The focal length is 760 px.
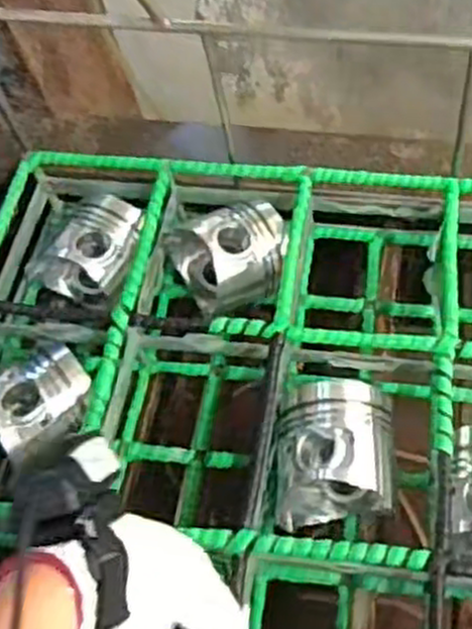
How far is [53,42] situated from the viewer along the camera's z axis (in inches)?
33.59

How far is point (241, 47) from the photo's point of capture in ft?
4.200

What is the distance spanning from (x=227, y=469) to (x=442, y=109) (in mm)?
874

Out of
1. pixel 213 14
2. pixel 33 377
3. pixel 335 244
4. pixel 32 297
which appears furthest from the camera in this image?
pixel 213 14

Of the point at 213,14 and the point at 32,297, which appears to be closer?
the point at 32,297

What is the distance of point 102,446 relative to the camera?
1.461ft

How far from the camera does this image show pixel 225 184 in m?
0.745

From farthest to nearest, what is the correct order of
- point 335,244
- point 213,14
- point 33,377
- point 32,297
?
point 213,14, point 335,244, point 32,297, point 33,377

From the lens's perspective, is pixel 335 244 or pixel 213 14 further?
pixel 213 14

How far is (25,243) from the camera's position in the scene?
0.746 m

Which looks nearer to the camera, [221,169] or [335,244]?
[221,169]

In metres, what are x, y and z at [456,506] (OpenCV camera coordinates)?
(0.157, 0.134, 0.554)

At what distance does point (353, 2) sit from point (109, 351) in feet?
2.650

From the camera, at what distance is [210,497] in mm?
656

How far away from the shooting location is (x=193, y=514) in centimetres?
65.4

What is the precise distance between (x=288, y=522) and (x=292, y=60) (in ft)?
3.044

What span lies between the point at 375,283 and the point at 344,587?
0.850 feet

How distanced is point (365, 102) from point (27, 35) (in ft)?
2.302

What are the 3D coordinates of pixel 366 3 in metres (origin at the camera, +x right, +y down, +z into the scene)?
(0.208, -0.499, 1.161)

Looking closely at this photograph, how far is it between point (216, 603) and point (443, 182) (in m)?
0.366

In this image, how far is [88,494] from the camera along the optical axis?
16.20 inches

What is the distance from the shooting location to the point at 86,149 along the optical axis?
822 millimetres

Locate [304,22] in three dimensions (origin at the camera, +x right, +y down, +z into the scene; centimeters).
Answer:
(11.2, -48.5, 121.6)
